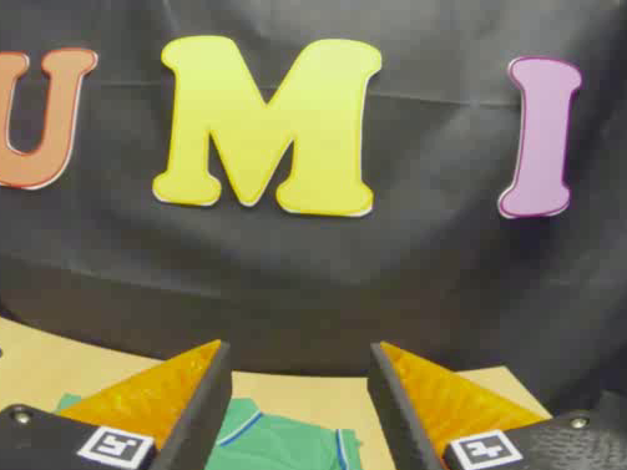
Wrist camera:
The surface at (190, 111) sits 0.588m from the camera.
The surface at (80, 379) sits 0.565m from the camera.
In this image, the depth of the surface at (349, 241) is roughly 0.631m.
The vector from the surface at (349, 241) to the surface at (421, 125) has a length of 0.241m.
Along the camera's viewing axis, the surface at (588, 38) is 0.565m out.
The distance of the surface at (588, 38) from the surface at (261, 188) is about 0.731m.
